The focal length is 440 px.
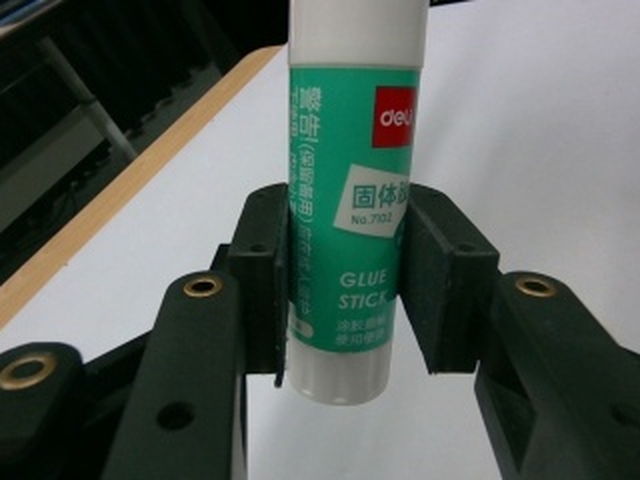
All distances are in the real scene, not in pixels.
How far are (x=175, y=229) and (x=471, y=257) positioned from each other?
0.290 meters

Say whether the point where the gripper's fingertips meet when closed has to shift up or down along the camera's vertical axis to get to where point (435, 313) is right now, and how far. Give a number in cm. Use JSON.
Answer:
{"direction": "down", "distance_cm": 1.8}

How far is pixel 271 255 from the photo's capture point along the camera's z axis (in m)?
0.076

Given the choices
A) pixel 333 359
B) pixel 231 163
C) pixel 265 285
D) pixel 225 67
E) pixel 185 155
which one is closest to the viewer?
pixel 265 285

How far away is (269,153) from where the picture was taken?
1.192ft

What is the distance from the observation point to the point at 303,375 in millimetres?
105

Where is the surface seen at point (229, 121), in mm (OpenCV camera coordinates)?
(-91, -118, 431)

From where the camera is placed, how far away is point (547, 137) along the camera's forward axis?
265 millimetres

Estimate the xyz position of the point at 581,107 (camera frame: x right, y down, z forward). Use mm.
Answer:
(163, -83, 273)

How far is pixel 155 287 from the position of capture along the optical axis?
292mm

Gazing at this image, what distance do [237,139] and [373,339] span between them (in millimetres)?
331

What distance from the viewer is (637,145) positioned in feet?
0.779

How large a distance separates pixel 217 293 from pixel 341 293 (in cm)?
3.4

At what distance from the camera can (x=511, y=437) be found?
7.0 cm

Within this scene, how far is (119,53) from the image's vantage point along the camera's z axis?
80.54 inches

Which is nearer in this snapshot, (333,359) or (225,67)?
(333,359)

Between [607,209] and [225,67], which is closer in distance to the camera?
[607,209]

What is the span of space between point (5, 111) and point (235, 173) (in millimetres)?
1779

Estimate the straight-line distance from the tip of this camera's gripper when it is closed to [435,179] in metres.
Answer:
0.183

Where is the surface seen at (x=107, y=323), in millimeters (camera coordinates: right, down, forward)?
(-141, 55, 283)

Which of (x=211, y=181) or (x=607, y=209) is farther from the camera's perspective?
(x=211, y=181)

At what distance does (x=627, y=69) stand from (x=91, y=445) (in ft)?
1.147

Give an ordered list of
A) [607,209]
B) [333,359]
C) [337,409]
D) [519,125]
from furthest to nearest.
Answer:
1. [519,125]
2. [607,209]
3. [337,409]
4. [333,359]

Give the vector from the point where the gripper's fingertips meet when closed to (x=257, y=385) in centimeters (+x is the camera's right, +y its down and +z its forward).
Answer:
(-3.4, 7.6, 10.6)

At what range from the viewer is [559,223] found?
0.220 metres

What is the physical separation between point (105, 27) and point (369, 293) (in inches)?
92.60

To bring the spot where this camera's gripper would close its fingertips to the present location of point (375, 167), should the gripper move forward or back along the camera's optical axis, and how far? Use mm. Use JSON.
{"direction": "back", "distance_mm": 23}
